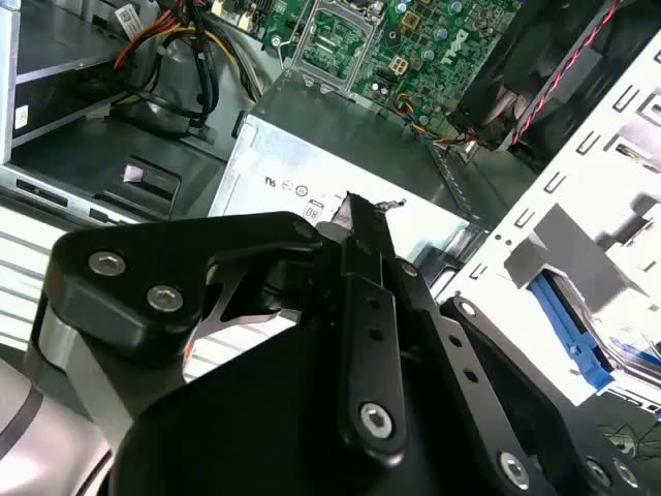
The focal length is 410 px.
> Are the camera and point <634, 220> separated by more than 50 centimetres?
No.
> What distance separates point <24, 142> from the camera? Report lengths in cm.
About 22.8 centimetres.
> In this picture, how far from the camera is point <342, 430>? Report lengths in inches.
About 2.4 inches.
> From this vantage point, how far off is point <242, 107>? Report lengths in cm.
About 34.2 centimetres.
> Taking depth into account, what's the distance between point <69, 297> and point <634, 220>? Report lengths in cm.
About 46.4 centimetres.
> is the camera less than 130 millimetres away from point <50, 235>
No.
